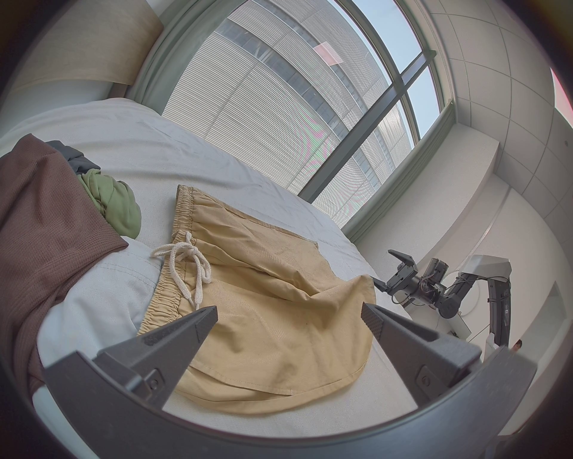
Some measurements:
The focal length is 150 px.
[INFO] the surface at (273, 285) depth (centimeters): 24.5
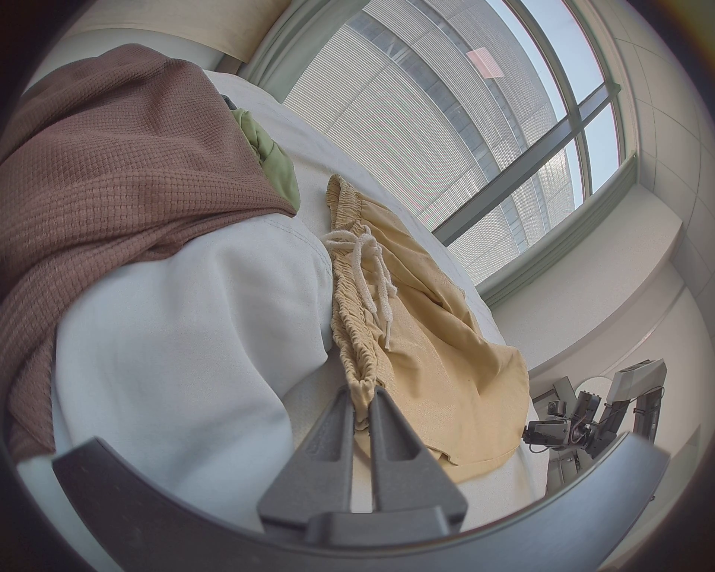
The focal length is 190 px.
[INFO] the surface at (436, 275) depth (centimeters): 22.9
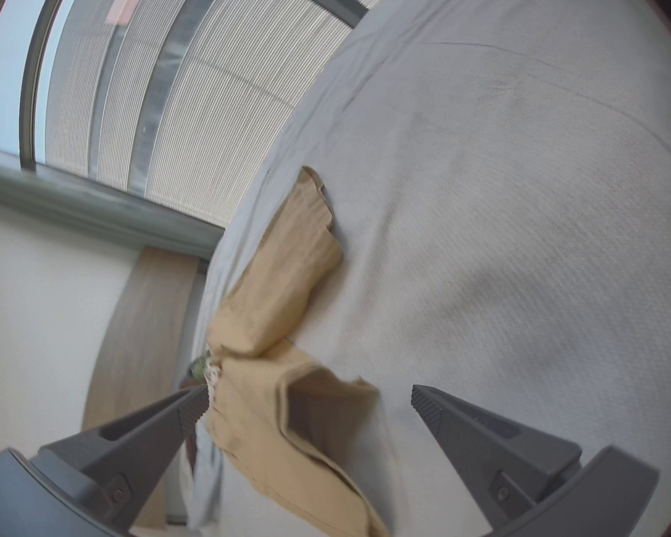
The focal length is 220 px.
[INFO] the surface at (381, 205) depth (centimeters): 18.8
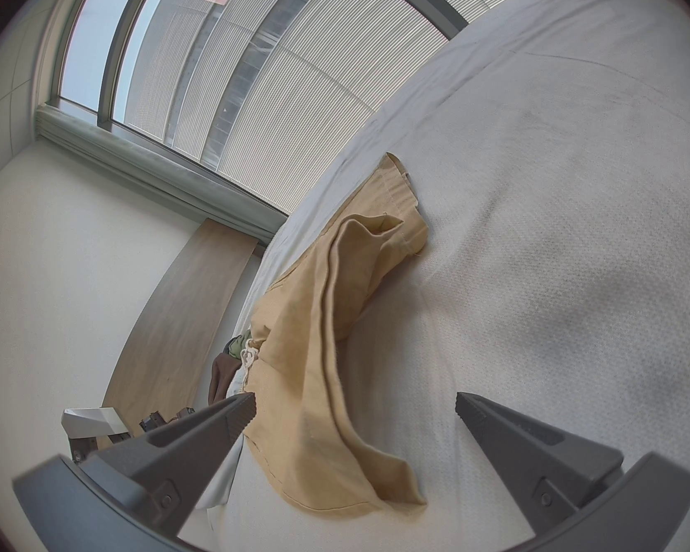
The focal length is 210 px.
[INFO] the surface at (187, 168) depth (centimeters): 106.9
